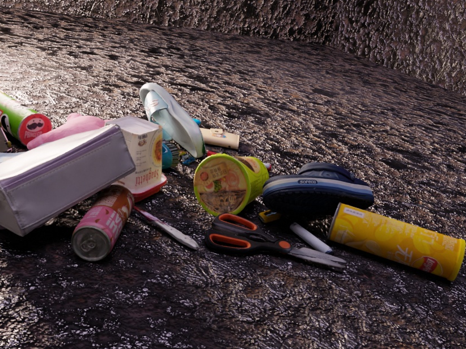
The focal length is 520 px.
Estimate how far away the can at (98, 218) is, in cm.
77.0
